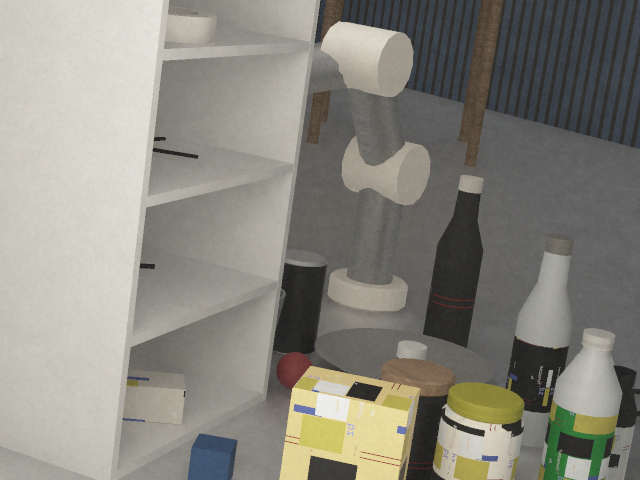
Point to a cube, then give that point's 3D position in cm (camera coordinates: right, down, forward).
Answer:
(212, 458), at (-10.0, 20.3, 128.2)

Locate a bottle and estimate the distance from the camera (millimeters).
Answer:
(583,414), 1306 millimeters

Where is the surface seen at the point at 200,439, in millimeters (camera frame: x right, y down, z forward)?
(-113, 189, 1303)

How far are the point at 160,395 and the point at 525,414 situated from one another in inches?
15.84

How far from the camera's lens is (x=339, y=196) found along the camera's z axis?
271.3 centimetres

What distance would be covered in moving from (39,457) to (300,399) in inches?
12.44

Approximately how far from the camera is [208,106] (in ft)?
4.937

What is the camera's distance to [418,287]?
211.3 cm

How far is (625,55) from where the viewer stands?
4.014 m

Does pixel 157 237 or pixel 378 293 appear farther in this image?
pixel 378 293

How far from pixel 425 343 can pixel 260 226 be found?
0.368 m

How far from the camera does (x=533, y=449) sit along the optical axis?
1505 millimetres

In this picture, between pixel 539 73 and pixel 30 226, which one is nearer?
pixel 30 226

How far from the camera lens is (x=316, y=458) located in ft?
3.689

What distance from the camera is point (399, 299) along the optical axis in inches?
77.03

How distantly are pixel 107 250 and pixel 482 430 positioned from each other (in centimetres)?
36.9

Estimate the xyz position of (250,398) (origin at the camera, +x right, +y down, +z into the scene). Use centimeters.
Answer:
(-7.6, 17.3, 150.9)

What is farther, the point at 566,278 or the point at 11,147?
the point at 566,278

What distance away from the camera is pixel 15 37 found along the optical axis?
1237 millimetres
